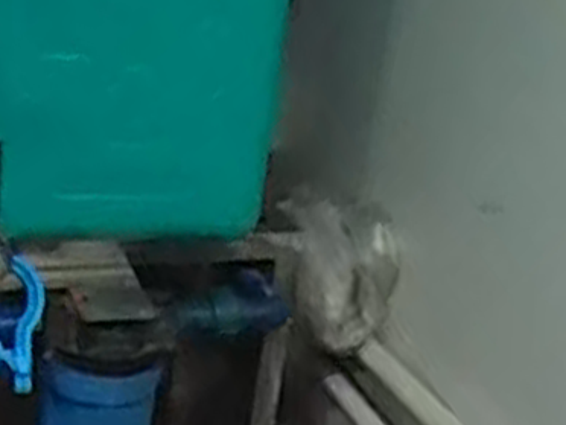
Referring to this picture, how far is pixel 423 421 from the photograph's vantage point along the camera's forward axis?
1.282 m

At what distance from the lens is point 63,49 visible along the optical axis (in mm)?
1127

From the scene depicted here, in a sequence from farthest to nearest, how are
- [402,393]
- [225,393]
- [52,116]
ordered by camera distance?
[225,393]
[402,393]
[52,116]

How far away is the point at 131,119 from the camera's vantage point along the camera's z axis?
3.864 ft

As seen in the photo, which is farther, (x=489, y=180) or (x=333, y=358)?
(x=333, y=358)

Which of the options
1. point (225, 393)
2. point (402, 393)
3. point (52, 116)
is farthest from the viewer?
point (225, 393)

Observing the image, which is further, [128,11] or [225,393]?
[225,393]

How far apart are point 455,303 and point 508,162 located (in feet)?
0.512

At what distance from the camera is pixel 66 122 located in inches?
45.03

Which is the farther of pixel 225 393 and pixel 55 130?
pixel 225 393

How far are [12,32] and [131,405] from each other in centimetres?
37.4

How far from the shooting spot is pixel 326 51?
4.779ft

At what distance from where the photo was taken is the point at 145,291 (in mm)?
1184

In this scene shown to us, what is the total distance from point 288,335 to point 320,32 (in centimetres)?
37.6

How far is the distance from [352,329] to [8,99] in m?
0.442

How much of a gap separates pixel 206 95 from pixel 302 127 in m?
0.291

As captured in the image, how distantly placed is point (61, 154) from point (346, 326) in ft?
1.164

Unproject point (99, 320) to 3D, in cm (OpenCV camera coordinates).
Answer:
(-17.4, 10.3, 113.0)

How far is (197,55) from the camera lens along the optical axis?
1188 mm

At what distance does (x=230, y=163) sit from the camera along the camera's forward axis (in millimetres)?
1235

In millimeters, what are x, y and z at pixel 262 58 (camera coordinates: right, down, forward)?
(-21, -154, 1206)

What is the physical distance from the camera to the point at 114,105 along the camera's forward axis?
116.0cm

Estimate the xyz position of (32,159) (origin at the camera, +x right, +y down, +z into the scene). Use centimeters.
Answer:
(-24.0, -5.1, 113.8)
